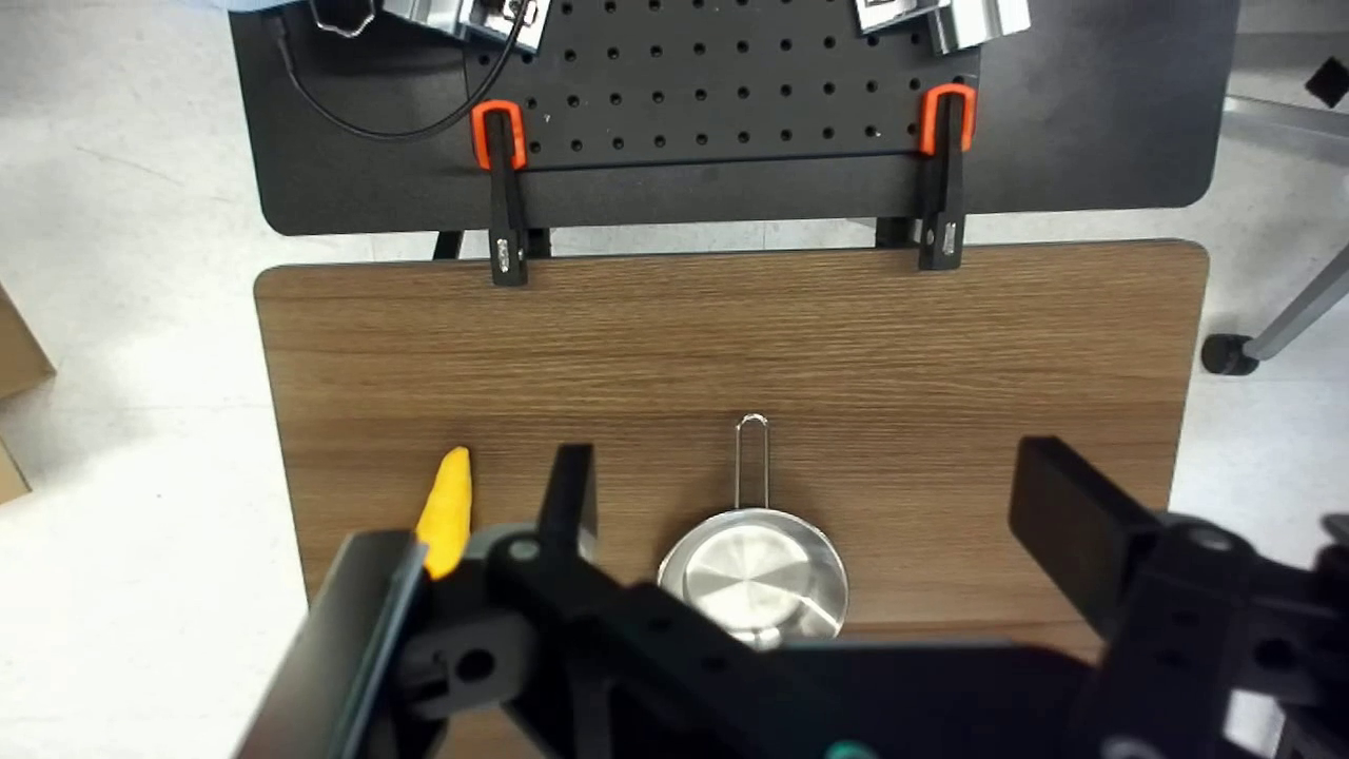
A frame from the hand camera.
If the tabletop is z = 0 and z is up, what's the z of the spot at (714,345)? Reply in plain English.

It's 0 millimetres up.

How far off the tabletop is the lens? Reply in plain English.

The camera is at 494 millimetres.

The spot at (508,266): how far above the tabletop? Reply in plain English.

It's 48 millimetres up.

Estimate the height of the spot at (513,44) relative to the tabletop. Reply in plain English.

Its height is 18 millimetres.

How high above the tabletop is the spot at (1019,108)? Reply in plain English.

Its height is 0 millimetres.

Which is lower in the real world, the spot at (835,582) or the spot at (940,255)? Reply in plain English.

It's the spot at (835,582).

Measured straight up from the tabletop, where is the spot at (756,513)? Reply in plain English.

Its height is 22 millimetres.

